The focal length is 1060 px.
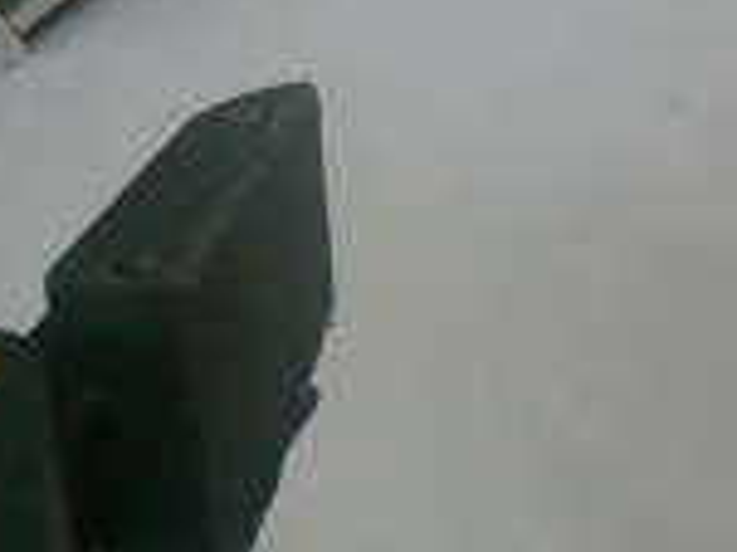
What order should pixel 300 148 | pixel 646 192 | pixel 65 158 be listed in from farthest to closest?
pixel 65 158 → pixel 646 192 → pixel 300 148

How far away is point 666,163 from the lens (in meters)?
0.212

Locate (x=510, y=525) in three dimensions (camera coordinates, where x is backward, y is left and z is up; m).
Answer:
(-0.188, -0.025, -0.043)

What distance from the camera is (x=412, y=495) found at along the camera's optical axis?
7.69 inches

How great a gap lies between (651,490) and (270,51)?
0.435 feet

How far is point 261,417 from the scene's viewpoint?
3.38 inches

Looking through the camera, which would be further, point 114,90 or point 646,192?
point 114,90

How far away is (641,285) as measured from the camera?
0.201 m

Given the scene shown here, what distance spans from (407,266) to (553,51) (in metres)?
0.060

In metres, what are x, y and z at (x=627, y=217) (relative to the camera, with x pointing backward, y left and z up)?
(-0.209, -0.052, 0.012)

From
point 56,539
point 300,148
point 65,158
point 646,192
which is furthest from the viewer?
point 65,158

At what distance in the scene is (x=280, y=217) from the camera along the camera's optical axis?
0.299 ft

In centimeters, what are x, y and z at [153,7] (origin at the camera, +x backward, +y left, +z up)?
(-26.6, 5.1, 6.6)

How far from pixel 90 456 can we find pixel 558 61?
0.574 ft

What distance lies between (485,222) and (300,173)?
0.124m

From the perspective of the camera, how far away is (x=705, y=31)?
0.223m

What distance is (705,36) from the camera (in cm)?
22.3

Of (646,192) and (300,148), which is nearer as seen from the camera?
(300,148)

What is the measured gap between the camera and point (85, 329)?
75 mm

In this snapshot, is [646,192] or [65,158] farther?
[65,158]

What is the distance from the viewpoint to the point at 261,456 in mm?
86

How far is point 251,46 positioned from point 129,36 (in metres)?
0.031
